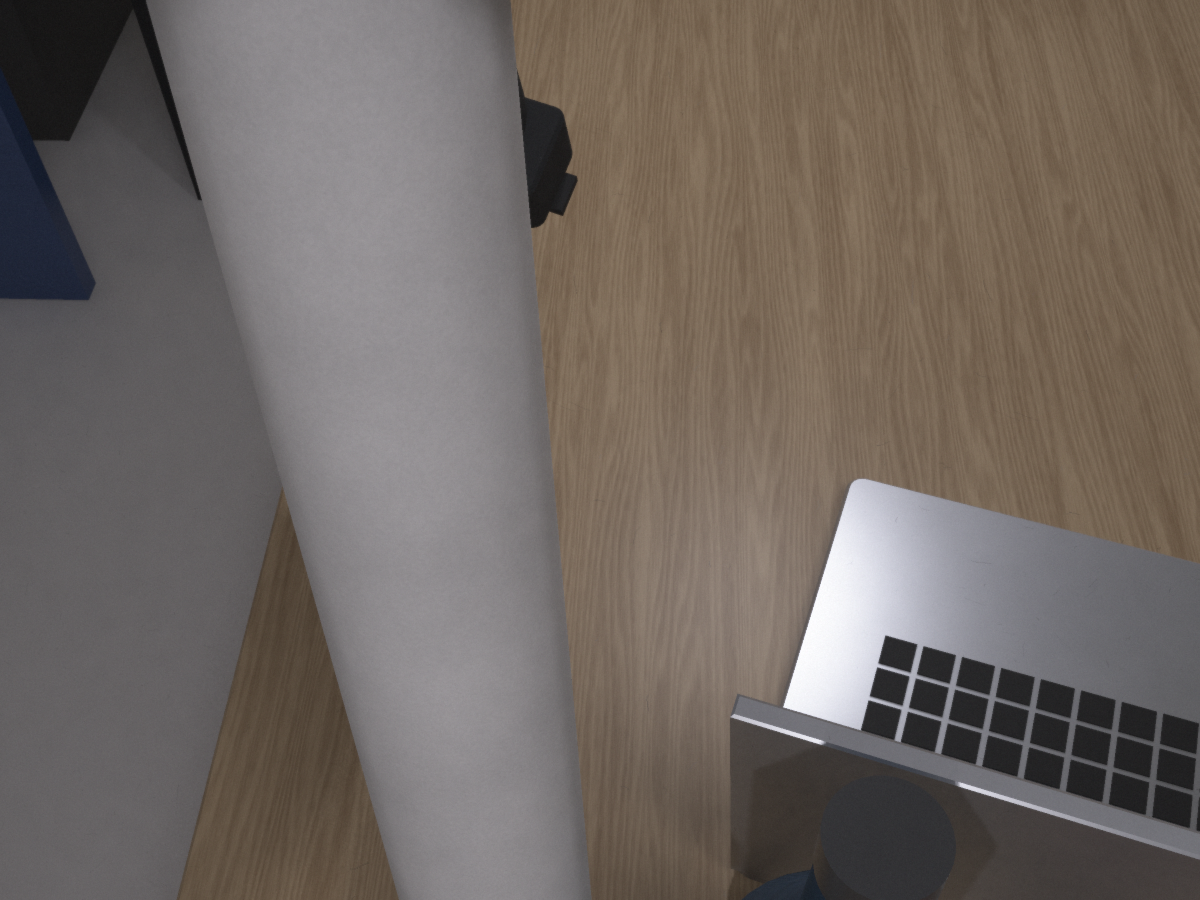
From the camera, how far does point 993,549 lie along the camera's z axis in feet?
2.28

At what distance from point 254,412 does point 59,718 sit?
20.88 inches

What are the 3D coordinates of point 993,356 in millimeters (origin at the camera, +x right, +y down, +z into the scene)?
(235, -56, 796)

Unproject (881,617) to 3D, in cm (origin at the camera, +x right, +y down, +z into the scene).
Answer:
(14.1, 8.4, 67.0)

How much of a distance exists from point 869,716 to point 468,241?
0.49 m

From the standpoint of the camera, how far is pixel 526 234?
0.671 feet

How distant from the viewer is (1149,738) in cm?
62.4

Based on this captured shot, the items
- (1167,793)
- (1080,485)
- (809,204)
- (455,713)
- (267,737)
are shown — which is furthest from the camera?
(809,204)

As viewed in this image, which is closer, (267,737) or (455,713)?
(455,713)

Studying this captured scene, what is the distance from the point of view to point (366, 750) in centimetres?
27.6

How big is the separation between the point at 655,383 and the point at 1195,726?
1.118 feet

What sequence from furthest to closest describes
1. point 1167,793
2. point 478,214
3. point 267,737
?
point 267,737, point 1167,793, point 478,214

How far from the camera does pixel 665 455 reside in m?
0.76

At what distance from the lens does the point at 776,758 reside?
434 millimetres

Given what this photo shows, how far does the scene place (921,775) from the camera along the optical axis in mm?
400

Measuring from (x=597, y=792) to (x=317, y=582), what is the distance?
41.3cm

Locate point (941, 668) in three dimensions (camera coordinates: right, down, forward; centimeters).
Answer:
(16.6, 10.6, 65.0)

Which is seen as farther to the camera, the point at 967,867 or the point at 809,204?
the point at 809,204

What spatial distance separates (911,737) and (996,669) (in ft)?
0.19

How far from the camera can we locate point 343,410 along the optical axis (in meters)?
0.20

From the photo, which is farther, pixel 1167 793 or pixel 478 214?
pixel 1167 793

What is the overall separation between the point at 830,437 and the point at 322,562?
1.832ft

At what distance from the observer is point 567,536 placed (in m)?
0.72
